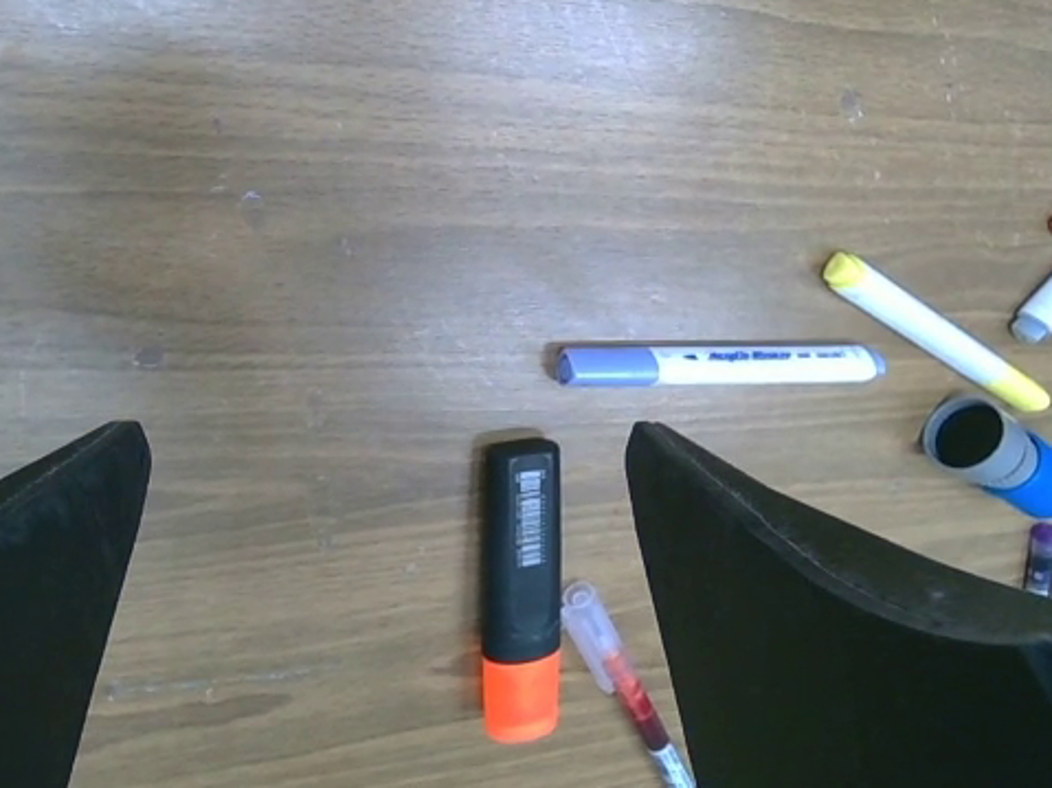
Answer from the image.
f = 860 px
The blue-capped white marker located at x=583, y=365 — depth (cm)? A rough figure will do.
About 27 centimeters.
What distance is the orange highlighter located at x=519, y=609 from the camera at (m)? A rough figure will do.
About 0.28 meters.
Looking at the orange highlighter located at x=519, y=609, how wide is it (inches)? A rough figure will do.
About 1 inch.
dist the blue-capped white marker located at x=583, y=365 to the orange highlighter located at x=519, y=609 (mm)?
About 82 millimeters.
